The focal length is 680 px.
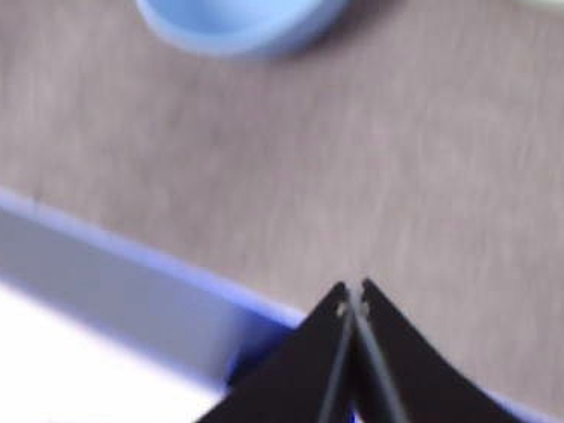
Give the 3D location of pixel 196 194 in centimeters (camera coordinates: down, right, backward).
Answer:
(-1.0, -4.9, -39.9)

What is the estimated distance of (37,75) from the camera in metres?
0.477

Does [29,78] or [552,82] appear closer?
[552,82]

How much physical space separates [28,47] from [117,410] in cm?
25.7

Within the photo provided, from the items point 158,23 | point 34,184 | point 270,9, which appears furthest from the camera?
point 34,184

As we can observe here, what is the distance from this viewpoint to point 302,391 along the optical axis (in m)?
0.091

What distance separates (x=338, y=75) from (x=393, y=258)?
0.361ft

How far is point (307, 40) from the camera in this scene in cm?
37.3

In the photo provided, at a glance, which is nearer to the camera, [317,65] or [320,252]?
[320,252]

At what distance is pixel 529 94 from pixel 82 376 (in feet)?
0.932

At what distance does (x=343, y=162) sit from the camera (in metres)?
0.363

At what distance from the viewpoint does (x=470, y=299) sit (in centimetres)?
31.7

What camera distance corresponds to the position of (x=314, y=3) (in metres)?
0.339

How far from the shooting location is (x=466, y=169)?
332mm

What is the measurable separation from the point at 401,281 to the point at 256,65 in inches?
6.22

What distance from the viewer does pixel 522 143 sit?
1.058ft

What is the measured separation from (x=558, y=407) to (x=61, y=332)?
27.2 centimetres

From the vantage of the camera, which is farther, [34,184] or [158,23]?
[34,184]

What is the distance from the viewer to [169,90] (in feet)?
1.401

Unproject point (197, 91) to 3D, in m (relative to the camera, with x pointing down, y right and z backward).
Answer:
(-0.073, -0.051, -0.417)

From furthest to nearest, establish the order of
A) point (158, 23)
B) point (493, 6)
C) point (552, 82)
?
point (158, 23) → point (493, 6) → point (552, 82)

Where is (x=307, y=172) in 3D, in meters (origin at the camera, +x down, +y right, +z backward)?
(-0.021, 0.014, -0.371)

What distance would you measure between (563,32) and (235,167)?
19.0 centimetres
